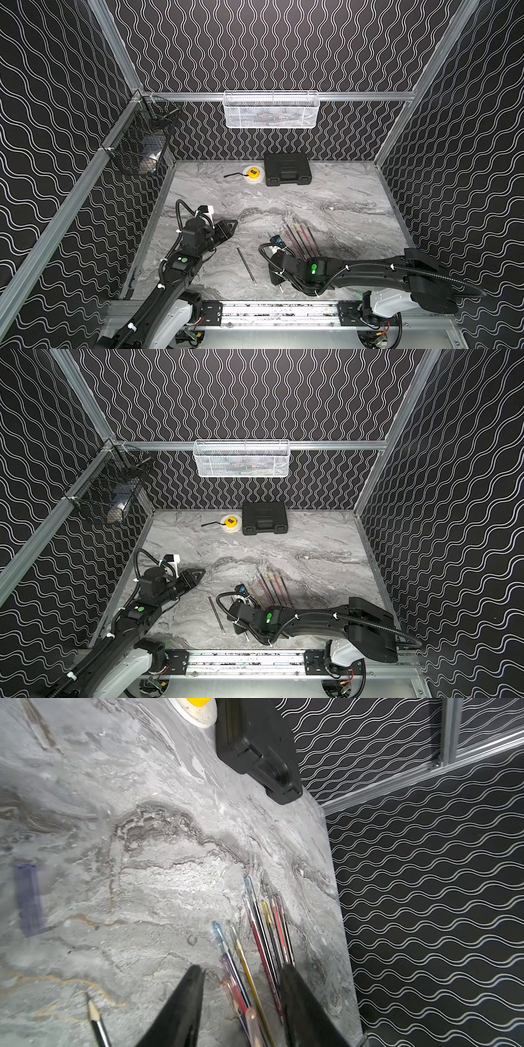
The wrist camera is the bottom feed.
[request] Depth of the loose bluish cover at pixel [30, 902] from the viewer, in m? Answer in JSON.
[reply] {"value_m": 0.156}
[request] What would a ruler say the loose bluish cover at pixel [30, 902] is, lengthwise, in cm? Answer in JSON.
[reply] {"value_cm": 4.9}
